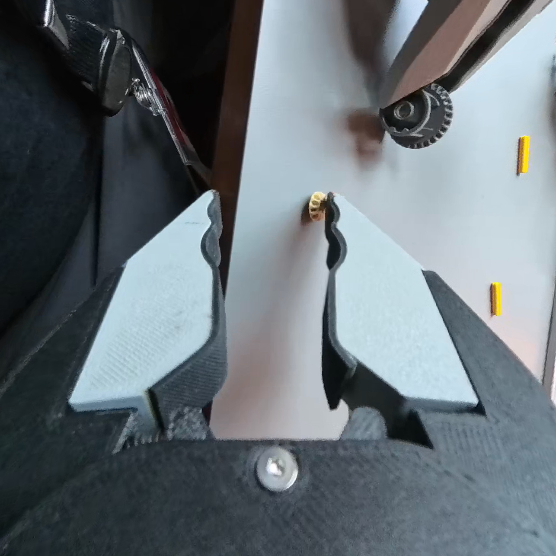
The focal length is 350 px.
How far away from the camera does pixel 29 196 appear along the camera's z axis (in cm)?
10.3

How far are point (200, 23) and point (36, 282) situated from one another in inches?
4.48

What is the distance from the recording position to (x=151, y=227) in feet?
0.447

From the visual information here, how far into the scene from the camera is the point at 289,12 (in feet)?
0.402

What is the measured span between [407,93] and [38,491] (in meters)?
0.151

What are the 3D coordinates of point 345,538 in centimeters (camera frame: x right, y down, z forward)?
(0.8, 3.2, 4.9)

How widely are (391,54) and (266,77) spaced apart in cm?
6.9

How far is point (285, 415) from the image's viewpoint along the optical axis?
0.562ft

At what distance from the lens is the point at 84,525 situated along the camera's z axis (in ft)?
0.161

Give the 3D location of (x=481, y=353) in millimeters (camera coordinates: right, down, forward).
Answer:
(42, 15, 75)

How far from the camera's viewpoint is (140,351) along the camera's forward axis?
2.89 inches

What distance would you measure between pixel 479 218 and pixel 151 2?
205mm

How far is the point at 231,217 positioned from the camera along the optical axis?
0.136 meters

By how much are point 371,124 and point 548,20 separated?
0.534ft

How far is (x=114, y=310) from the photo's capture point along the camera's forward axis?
8.2 centimetres

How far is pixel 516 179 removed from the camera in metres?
0.221

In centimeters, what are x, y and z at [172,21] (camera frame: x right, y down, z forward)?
(-3.9, -9.5, 11.6)

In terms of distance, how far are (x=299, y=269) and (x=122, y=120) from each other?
0.093 metres
